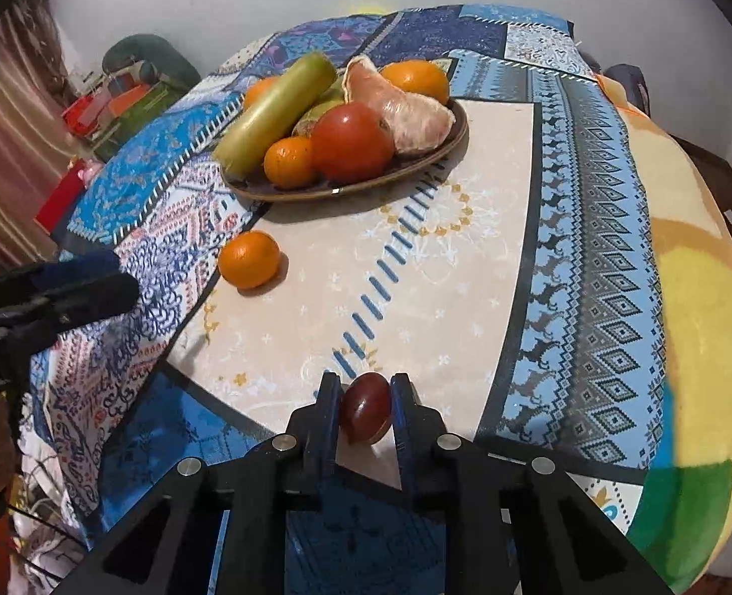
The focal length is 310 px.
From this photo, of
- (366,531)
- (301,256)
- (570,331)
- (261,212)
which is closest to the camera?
(366,531)

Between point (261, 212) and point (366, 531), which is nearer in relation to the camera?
point (366, 531)

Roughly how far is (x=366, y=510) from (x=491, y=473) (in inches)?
2.47

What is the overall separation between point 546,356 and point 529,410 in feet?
0.083

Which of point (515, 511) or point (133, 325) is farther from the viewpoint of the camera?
point (133, 325)

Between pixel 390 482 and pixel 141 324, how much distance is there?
7.24 inches

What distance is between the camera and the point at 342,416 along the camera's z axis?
108mm

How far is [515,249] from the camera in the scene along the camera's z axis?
14.6 centimetres

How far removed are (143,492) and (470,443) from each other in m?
0.158

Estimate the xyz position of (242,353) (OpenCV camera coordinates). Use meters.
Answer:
(-0.061, 0.027, 0.144)

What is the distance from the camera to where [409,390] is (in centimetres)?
10.2

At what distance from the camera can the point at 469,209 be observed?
165 millimetres

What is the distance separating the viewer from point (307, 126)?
184mm

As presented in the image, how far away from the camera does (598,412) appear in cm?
9.4

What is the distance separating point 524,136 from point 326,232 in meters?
0.162

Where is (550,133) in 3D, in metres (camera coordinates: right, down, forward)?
(0.139, -0.125, 0.180)

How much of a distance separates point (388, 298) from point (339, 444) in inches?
2.74

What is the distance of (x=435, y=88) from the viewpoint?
18.7 centimetres

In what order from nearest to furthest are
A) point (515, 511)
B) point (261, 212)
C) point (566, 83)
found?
point (515, 511)
point (261, 212)
point (566, 83)

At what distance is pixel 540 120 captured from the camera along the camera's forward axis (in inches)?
7.48

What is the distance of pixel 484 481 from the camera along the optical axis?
59 mm

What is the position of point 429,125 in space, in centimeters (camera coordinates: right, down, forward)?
(3.9, -10.4, 16.4)

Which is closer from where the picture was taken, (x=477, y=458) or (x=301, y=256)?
(x=477, y=458)
